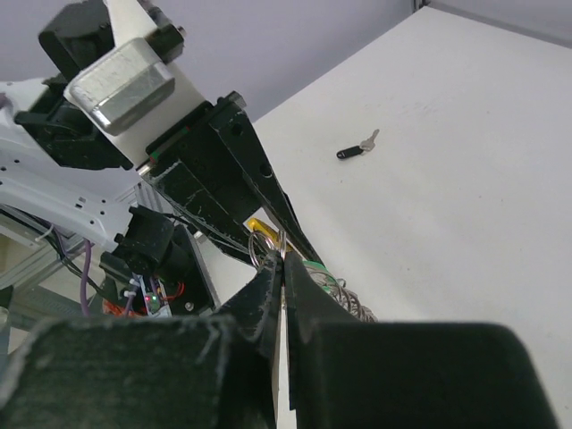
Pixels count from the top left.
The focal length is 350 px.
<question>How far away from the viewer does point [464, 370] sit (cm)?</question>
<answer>3.1cm</answer>
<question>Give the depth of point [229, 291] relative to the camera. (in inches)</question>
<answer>21.6in</answer>
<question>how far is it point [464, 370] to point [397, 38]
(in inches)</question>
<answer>34.0in</answer>
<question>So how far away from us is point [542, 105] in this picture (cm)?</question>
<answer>52.5cm</answer>
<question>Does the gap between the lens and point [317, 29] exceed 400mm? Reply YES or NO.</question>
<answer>YES</answer>
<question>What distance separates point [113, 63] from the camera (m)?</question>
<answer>0.156m</answer>
